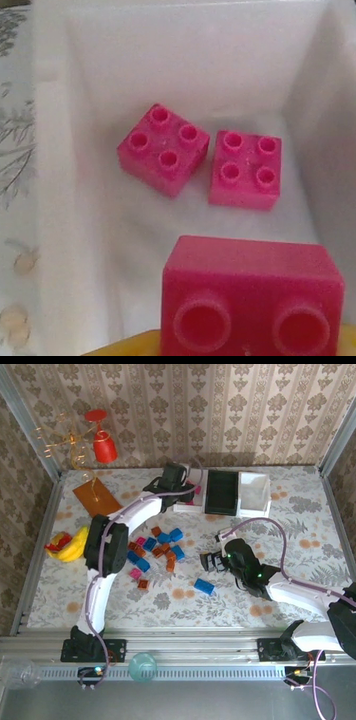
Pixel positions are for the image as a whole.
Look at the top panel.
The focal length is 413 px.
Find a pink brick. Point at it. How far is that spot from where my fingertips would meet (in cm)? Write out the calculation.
Where the fingertips would meet: pixel (245, 346), depth ≈ 9.4 cm
Pink brick: pixel (253, 335), depth ≈ 7.1 cm
Ahead = object depth − fingertip depth = 7.1 − 9.4 = -2.3 cm
Right of the fingertips ≈ 0.1 cm
Down from the fingertips ≈ -1.0 cm
Total distance = √(ahead² + right² + down²) = √((-2.3)² + 0.1² + (-1.0)²) = 2.5 cm
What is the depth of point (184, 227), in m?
0.20
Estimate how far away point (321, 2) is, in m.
0.16
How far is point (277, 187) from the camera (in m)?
0.19
